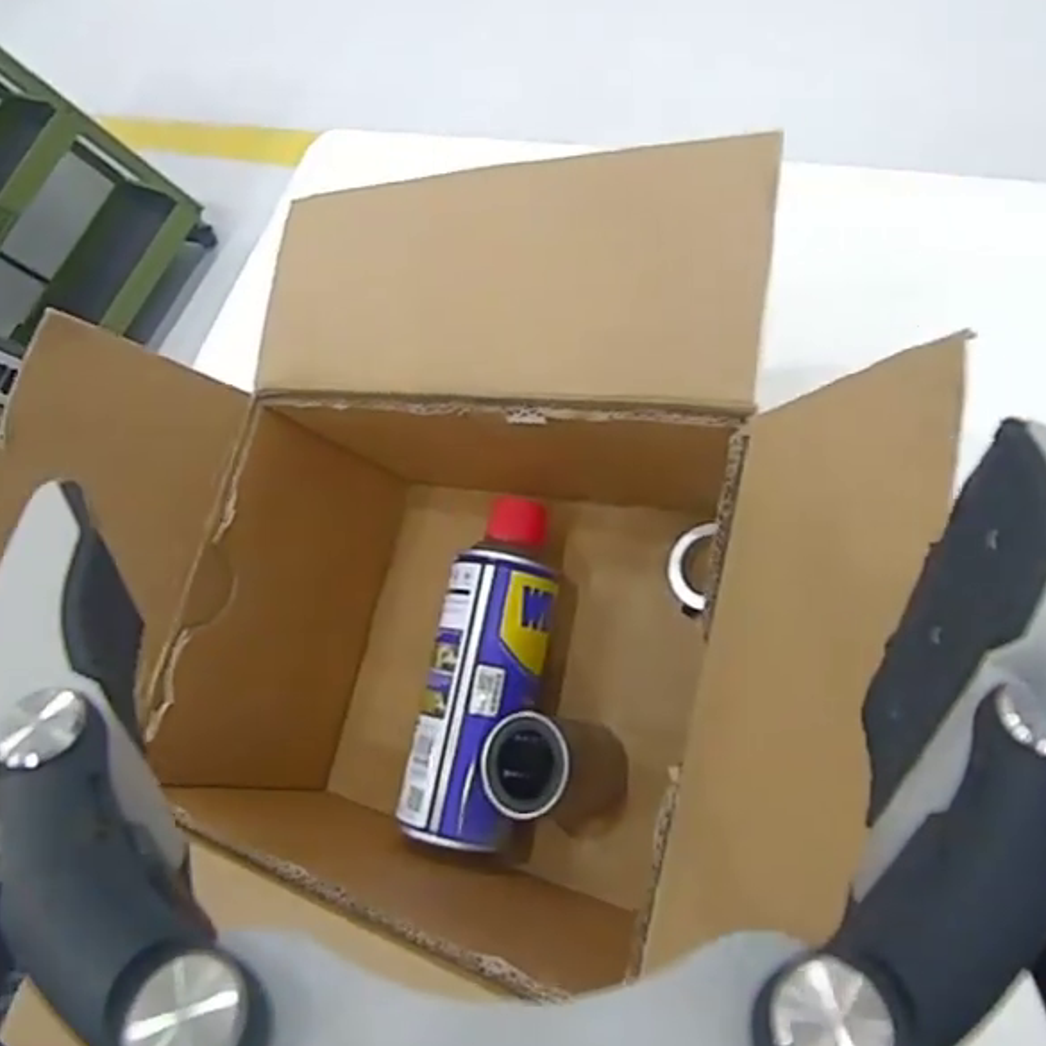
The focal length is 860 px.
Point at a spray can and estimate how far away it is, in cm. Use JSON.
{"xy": [492, 644], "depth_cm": 46.8}
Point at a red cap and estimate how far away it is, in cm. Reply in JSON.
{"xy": [515, 519], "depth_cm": 51.7}
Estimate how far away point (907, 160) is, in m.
1.28
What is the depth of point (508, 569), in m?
0.48
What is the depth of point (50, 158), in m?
1.69
